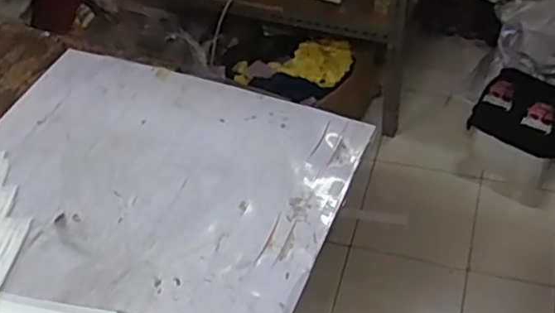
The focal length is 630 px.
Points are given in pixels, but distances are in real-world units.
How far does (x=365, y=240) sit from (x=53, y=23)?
35.30 inches

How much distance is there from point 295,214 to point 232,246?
78 mm

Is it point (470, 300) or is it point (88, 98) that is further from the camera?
point (470, 300)

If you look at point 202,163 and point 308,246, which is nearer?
point 308,246

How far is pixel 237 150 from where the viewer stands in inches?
30.19

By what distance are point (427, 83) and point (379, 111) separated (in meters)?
0.246

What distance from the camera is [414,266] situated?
1.601 meters

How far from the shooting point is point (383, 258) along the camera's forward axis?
1609mm

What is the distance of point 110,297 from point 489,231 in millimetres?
1256

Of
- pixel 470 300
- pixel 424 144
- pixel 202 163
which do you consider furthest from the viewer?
pixel 424 144

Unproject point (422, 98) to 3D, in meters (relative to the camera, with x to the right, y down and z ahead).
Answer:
(0.463, -0.186, 1.993)

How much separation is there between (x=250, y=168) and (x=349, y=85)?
112.7 centimetres

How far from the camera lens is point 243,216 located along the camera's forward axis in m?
0.701

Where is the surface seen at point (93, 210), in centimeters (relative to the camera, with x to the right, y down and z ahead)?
(-20.6, 6.2, 72.3)

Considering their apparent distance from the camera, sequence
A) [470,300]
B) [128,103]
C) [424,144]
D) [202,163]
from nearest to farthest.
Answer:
[202,163] < [128,103] < [470,300] < [424,144]

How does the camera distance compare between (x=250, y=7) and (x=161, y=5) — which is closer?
(x=250, y=7)

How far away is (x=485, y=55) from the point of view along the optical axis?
2.091 metres

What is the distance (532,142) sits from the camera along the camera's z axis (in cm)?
159.7

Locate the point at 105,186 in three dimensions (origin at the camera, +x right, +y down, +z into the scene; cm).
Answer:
(-19.9, 3.6, 74.8)

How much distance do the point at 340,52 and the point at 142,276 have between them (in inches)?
53.90

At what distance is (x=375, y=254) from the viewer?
5.296ft

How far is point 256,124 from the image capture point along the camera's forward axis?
31.06 inches

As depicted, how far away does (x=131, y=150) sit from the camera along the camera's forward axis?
0.787 metres
